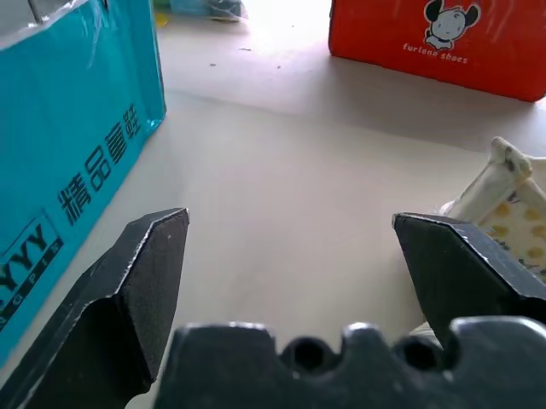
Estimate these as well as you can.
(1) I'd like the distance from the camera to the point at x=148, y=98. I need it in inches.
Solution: Close to 8.5 inches.
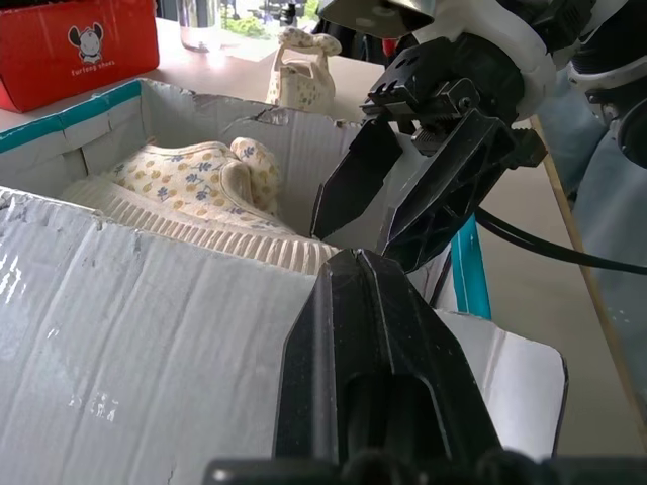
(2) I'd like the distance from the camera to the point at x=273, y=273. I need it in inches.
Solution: Close to 4.4 inches.
